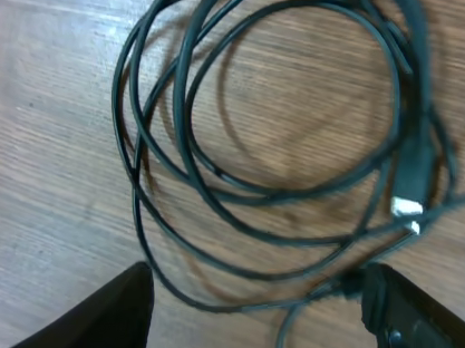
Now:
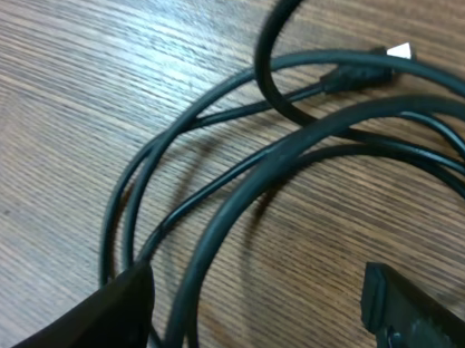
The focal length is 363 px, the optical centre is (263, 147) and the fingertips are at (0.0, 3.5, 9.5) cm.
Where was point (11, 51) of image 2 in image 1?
out of view
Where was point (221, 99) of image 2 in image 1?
out of view
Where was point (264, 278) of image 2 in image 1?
[235, 109]
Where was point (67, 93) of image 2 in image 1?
[63, 1]
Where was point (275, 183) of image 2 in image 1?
[234, 39]
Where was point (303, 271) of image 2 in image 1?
[262, 98]
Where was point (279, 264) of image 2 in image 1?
[244, 97]
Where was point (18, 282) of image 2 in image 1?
[52, 156]
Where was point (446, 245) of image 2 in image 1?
[354, 61]
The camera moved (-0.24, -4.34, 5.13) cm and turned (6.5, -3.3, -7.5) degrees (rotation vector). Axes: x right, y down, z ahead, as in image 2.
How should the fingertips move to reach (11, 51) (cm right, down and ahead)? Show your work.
Same point in image 1: out of view, so can't triangulate
Depth ≈ 15.7 cm
Right of the camera ≈ -11.1 cm
Down from the camera ≈ -4.2 cm
Offset = (right, down, depth) - fingertips = (-11.1, -4.2, 15.7) - (0.0, 3.5, 9.5) = (-11.1, -7.7, 6.2) cm
Is that point where the fingertips would close? no
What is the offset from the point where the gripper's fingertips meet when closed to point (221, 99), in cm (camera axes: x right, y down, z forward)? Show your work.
Same point in image 1: out of view, so can't triangulate
Depth ≈ 12.9 cm
Right of the camera = (x - centre x) × depth / focal length = (221 - 263) × 12.9 / 363 = -1.5 cm
Down from the camera = (y - centre y) × depth / focal length = (99 - 147) × 12.9 / 363 = -1.7 cm
Offset = (right, down, depth) - fingertips = (-1.5, -1.7, 12.9) - (0.0, 3.5, 9.5) = (-1.5, -5.2, 3.4) cm
Is that point where the fingertips would close? no
